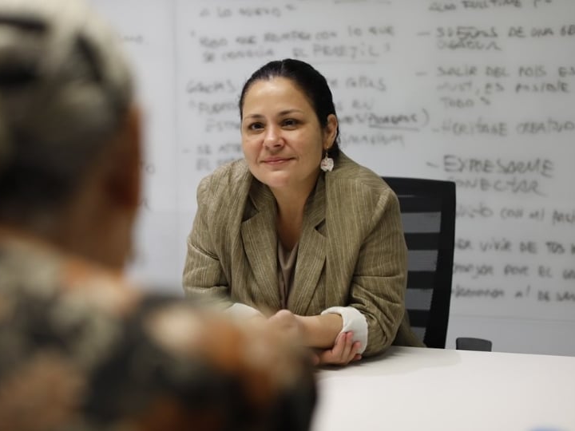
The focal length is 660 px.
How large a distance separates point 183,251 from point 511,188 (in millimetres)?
1359

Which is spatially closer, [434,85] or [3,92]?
[3,92]

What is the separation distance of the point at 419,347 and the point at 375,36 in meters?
1.40

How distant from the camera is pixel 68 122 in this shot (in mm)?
317

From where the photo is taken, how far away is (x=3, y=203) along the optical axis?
1.02ft

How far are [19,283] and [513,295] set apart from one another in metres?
2.46

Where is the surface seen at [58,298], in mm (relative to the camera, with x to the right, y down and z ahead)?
(-101, 37, 291)

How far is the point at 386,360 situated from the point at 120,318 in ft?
4.00

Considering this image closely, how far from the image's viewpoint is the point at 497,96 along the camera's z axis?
250 cm

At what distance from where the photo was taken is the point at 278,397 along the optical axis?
1.02 feet

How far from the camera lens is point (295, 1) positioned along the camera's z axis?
104 inches

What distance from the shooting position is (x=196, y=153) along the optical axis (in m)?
2.80

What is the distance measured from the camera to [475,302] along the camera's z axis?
2577 mm

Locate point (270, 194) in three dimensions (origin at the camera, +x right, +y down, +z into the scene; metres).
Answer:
(-0.04, -0.05, 1.69)

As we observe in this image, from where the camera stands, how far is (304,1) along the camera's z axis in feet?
8.63

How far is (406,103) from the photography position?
257 centimetres

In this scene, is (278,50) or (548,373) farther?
(278,50)

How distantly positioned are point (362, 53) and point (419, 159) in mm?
466

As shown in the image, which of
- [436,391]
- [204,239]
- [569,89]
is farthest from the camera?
[569,89]

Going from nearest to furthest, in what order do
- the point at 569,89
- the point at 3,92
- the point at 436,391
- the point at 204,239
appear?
the point at 3,92, the point at 436,391, the point at 204,239, the point at 569,89

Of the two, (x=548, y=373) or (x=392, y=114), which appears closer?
(x=548, y=373)

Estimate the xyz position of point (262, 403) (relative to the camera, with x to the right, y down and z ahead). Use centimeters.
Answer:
(-1, 9, 30)

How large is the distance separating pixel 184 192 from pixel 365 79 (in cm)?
89
